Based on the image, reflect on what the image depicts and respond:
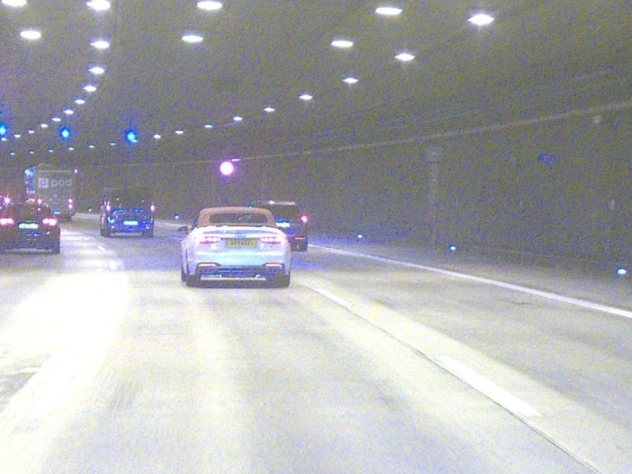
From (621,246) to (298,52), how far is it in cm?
948

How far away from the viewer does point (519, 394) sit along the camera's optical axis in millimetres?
19112

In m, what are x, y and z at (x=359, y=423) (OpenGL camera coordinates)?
(0.30, -1.27, -16.60)

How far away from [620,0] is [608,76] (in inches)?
512

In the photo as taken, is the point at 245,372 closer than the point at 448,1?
Yes

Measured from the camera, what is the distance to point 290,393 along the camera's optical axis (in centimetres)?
1896

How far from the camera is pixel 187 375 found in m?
20.6

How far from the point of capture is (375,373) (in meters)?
21.2

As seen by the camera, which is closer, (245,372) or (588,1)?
(245,372)

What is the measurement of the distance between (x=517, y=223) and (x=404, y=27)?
789 inches

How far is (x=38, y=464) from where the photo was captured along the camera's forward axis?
13.8m

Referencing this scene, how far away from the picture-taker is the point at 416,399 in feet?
61.0

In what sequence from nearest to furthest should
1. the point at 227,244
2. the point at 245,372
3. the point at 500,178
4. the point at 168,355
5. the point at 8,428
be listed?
the point at 8,428, the point at 245,372, the point at 168,355, the point at 227,244, the point at 500,178

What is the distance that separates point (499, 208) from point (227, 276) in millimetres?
29919

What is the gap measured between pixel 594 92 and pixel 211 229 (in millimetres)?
14652

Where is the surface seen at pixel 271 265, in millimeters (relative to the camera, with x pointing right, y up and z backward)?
(-743, -462, -40264)

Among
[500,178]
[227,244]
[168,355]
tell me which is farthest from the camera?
[500,178]

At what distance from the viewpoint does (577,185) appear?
194ft

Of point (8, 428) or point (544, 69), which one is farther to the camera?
point (544, 69)

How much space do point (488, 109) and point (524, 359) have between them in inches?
1892

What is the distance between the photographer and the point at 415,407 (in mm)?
17900

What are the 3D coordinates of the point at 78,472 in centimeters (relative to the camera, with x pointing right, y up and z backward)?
(-133, -130, -1344)

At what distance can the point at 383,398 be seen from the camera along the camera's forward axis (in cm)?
1860
